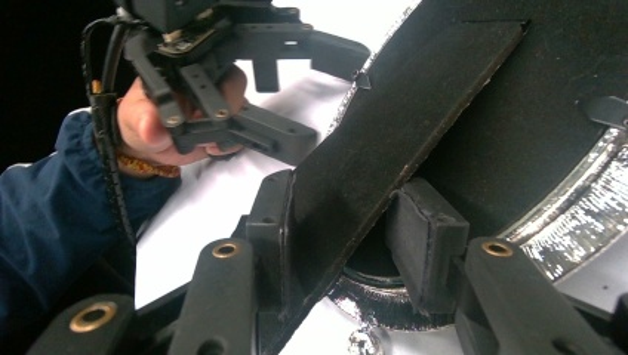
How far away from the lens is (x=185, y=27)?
0.613 feet

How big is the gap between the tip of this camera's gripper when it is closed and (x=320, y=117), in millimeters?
112

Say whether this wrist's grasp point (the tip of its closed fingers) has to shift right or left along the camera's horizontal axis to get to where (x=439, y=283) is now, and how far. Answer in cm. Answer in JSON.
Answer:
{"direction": "right", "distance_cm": 1.9}

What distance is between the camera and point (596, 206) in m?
0.07

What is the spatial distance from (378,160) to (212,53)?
143mm

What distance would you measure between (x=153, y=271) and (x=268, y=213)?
0.22 metres

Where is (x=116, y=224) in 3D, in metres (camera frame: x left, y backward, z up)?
(0.178, -0.288, -0.042)

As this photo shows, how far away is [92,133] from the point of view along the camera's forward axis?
0.830 ft

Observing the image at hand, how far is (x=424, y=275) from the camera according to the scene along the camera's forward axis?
0.07m

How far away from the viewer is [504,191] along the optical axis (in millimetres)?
87

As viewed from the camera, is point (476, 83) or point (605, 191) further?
point (476, 83)

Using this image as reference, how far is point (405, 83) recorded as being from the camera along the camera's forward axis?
12.3 centimetres

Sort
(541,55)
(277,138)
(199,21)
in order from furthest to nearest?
(199,21) > (277,138) > (541,55)

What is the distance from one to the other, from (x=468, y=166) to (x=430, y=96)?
25 mm

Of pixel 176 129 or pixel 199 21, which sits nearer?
pixel 176 129

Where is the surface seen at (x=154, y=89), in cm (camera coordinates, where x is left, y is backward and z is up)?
(8.4, -16.9, 4.6)

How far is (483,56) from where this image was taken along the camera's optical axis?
96 millimetres

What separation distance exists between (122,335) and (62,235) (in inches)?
11.46

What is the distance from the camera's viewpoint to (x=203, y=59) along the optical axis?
0.619ft

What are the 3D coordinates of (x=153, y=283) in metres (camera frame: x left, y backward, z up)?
(0.121, -0.242, -0.080)

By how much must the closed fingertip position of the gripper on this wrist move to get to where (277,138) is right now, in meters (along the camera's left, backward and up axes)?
(0.027, -0.052, 0.026)

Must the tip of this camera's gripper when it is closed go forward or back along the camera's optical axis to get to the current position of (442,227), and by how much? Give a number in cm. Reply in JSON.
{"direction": "back", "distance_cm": 4.4}

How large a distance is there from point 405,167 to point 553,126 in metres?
0.04

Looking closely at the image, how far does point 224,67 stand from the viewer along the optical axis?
0.677 ft

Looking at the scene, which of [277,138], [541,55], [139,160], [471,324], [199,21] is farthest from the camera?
[139,160]

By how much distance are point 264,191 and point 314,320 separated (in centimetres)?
7.4

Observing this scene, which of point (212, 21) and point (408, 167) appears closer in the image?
point (408, 167)
